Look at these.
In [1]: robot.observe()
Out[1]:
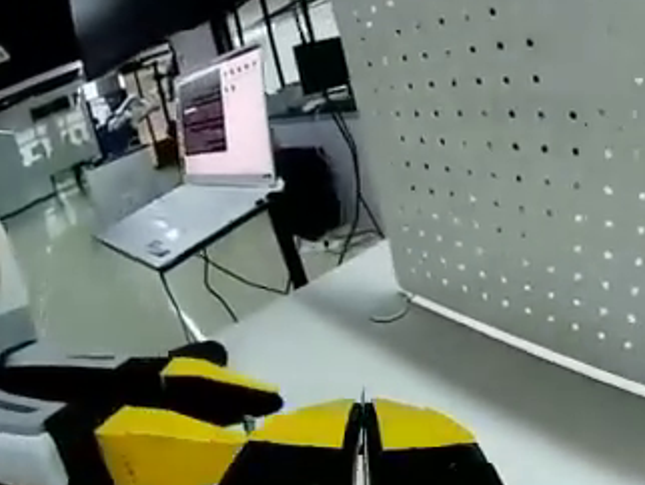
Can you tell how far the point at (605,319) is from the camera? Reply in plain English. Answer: 281 mm from the camera.
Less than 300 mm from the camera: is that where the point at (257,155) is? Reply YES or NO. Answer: NO
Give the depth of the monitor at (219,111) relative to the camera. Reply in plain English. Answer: About 756 mm.
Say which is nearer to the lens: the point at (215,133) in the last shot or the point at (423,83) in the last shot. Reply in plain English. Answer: The closer one is the point at (423,83) in the last shot.
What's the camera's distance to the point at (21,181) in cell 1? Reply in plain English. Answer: 4650 mm, roughly.
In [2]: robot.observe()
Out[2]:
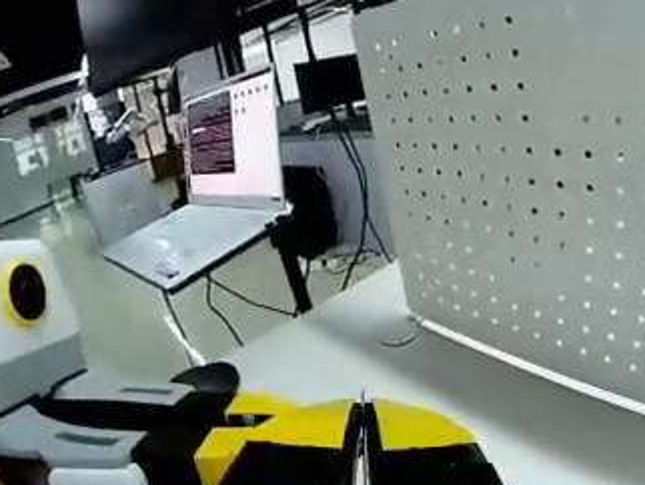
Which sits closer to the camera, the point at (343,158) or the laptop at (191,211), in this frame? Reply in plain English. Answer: The laptop at (191,211), by the look of it.
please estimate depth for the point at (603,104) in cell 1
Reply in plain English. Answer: Maybe 215 mm.
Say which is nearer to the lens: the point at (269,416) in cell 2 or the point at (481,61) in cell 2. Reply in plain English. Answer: The point at (269,416) in cell 2 is nearer.
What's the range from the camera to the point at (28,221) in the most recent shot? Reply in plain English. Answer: The point at (28,221) in the most recent shot sits about 4740 mm away.
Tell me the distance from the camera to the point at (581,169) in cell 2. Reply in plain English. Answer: 264 mm from the camera.
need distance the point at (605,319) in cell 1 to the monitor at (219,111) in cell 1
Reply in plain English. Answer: approx 707 mm
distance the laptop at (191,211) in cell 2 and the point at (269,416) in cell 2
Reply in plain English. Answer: Roughly 789 mm in a straight line.
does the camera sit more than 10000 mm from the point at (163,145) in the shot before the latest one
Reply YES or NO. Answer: NO
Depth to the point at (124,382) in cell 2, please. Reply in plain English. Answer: About 167 mm.
